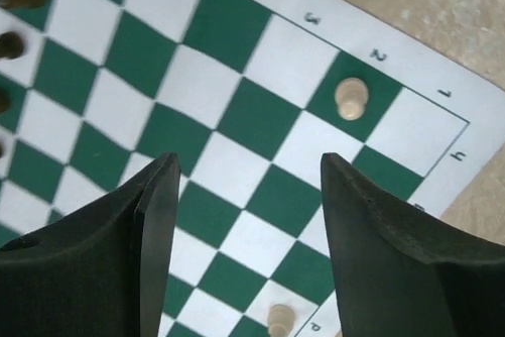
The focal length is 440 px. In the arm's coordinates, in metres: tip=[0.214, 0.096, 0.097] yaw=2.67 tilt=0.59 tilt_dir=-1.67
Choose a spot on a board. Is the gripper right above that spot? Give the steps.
Board: pixel (194, 50)
Spot straight below the gripper: (290, 91)
Error right in the picture ~ -0.052 m
Error up in the picture ~ 0.020 m
Picture right, in the arm's axes = (cos(yaw), sin(yaw)) = (cos(2.67), sin(2.67)) = (-0.891, 0.454)
Picture up, in the arm's axes = (-sin(yaw), cos(yaw)) = (-0.454, -0.891)
Move = error right * picture right + error up * picture up = -0.052 * (-0.891, 0.454) + 0.020 * (-0.454, -0.891) = (0.037, -0.041) m
Goal = tip + move = (0.214, 0.096) + (0.037, -0.041) = (0.251, 0.055) m
Distance to move = sqrt(0.037**2 + (-0.041)**2) = 0.055 m
Lined up (within 0.02 m)? 0.055 >= 0.02, so no
